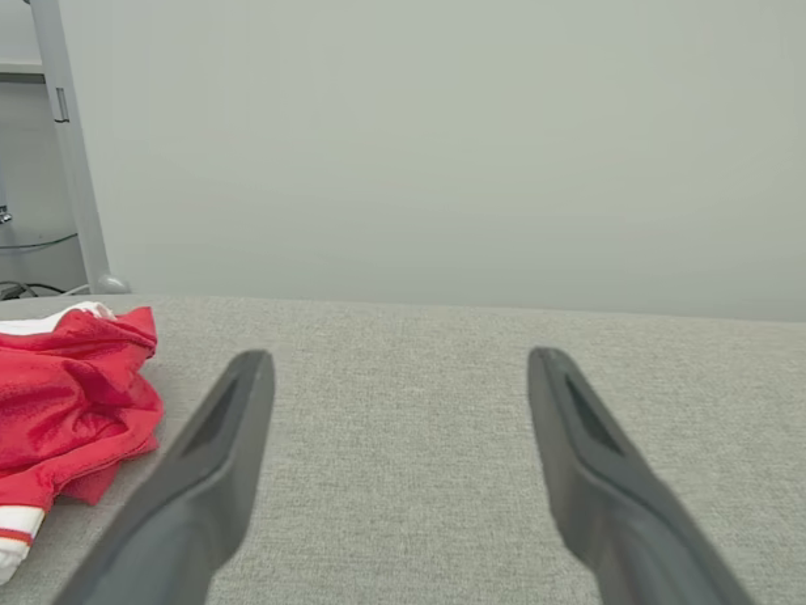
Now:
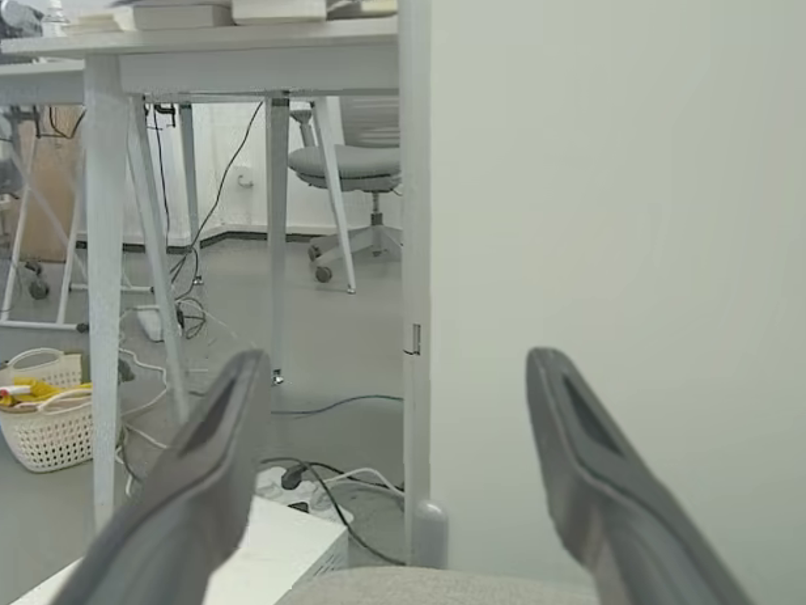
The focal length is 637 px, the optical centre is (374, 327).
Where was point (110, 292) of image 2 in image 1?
out of view
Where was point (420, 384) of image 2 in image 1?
[76, 152]
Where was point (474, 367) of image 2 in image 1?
[123, 132]
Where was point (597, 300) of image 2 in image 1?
[219, 54]
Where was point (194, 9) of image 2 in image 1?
out of view
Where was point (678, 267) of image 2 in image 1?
[282, 18]
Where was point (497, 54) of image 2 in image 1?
out of view
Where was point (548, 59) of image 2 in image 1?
out of view
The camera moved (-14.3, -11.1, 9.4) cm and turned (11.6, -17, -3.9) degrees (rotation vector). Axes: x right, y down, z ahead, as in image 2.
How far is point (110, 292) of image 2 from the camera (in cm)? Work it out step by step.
Same point in image 1: out of view, so can't triangulate
Estimated depth ~ 94.8 cm
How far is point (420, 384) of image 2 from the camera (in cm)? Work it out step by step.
Same point in image 1: (76, 152)
Lens distortion: small
Corrected for the turn = (76, 152) rotated by (-11.6, 17, 3.9) degrees = (297, 283)
Shift in x = 297 - 420 = -123 px
Pixels from centre = 297 - 374 = -77 px
Depth = (focal length * move right - pixels from centre * move ahead) / shift = (637 * (-14.3) - (-77) * 9.4) / (-123) = (-9109.1 - (-723.8)) / (-123) = -8385.3 / (-123) = 68.2 cm
